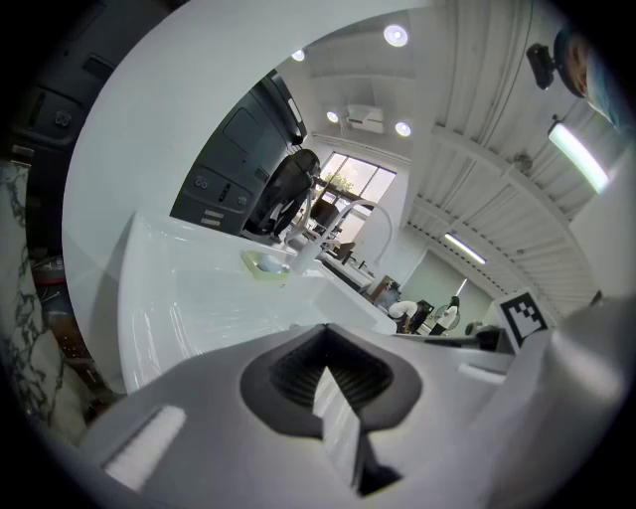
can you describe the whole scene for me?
a gripper is in the foreground, with a white sink and a tall curved faucet just beyond it. dark storage cases are stacked nearby, and a window lets in daylight at the back. the white ceiling has round lights and long tube lights, and there's a black and white square marker on the right.

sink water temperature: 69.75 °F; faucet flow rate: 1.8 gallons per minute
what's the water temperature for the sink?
69.75 °F

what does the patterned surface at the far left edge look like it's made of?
marble, or something made to look like it

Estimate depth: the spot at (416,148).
About 176 cm

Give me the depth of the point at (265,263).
About 34 cm

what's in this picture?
a fisheye view from a gripper near a white sink with a curved faucet, in a bright room with a white ceiling.

